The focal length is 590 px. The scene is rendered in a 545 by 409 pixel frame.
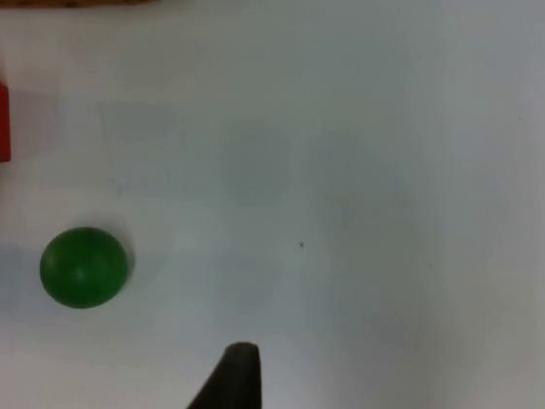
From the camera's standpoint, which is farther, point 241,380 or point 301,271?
point 301,271

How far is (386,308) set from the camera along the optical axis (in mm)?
340

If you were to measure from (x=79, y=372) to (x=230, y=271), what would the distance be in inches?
4.04

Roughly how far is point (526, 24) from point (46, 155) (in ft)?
1.015

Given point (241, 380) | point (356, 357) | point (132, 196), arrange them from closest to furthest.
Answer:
point (241, 380) → point (356, 357) → point (132, 196)

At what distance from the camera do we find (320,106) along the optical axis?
14.50 inches

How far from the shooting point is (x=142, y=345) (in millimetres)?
340

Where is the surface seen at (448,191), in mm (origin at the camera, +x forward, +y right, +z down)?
(354, 106, -8)

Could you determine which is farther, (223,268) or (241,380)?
(223,268)

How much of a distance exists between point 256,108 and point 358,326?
0.147 meters

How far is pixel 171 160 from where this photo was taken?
364 mm

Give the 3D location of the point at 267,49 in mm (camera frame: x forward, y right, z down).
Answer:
(378, -3, -98)

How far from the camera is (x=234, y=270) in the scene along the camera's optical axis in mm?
348

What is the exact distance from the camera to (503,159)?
35.7cm

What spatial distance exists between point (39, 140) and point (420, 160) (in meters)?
0.234

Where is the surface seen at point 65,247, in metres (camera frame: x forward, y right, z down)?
(0.318, -0.110, 0.023)

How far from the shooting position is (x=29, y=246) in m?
0.355

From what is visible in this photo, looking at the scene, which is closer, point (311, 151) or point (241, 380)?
point (241, 380)

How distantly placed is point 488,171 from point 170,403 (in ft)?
0.759

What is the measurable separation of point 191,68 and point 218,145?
2.12 inches

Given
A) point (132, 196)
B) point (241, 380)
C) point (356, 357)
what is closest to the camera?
point (241, 380)

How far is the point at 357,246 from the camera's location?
0.349m

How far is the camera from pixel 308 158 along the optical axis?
36.2 centimetres
